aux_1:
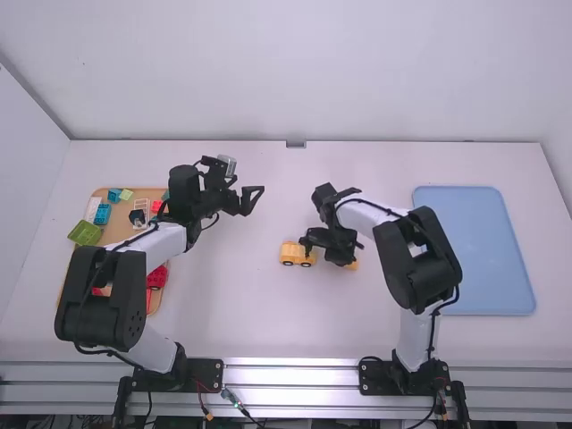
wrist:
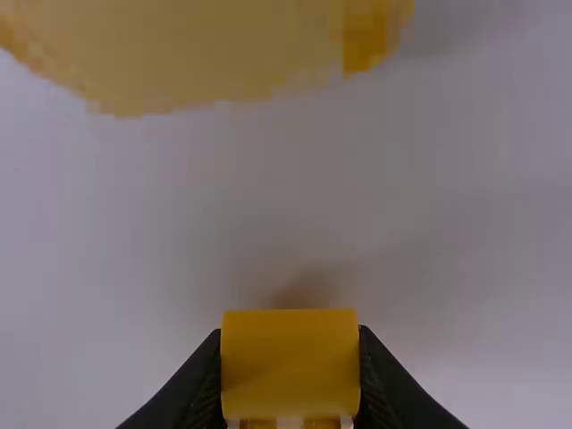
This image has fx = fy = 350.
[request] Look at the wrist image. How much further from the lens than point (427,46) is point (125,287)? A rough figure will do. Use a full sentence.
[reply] The extra depth of point (125,287) over point (427,46) is 40 mm.
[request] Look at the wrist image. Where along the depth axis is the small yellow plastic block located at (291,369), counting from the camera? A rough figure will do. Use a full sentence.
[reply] In camera coordinates, the small yellow plastic block located at (291,369) has a depth of 78 mm.
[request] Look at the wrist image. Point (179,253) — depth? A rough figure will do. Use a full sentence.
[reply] Measured from the camera, point (179,253) is 95 mm away.
